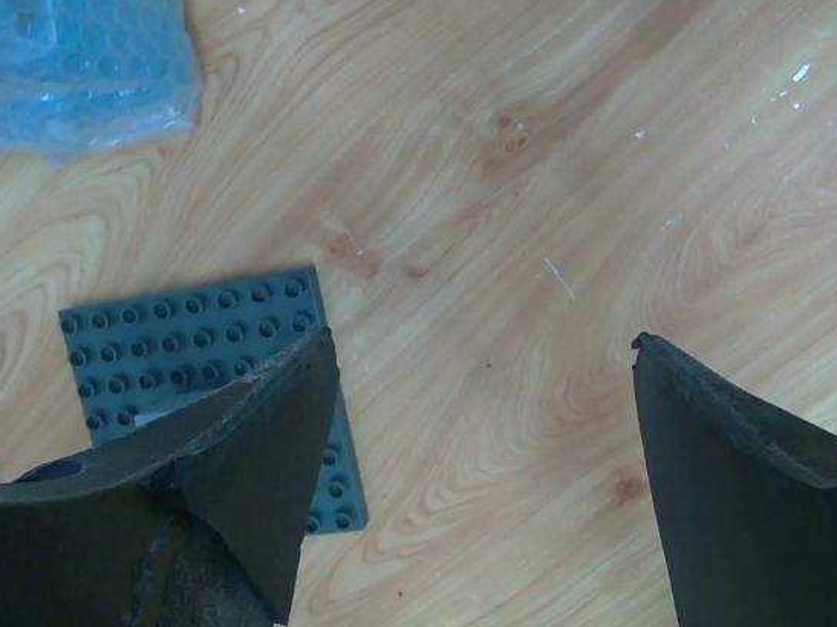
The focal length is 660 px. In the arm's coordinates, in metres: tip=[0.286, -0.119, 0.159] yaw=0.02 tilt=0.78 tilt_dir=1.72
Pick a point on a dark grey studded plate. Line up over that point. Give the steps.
Dark grey studded plate: at (166, 344)
Going straight down, the gripper lands at: (529, 267)
Offset right in the image ≈ -0.168 m
Offset up in the image ≈ -0.039 m
Image right, in the arm's axes = (cos(yaw), sin(yaw)) = (cos(0.02), sin(0.02)) = (1.000, 0.020)
Image up, in the arm's axes = (-sin(yaw), cos(yaw)) = (-0.020, 1.000)
Move = offset right × image right + offset up × image up = -0.168 × (1.000, 0.020) + (-0.039) × (-0.020, 1.000) = (-0.167, -0.042) m
Goal = tip + move = (0.286, -0.119) + (-0.167, -0.042) = (0.119, -0.161) m
Distance to move = √((-0.167)² + (-0.042)²) = 0.172 m
Lined up already (within 0.02 m)? 0.172 ≥ 0.02, so no
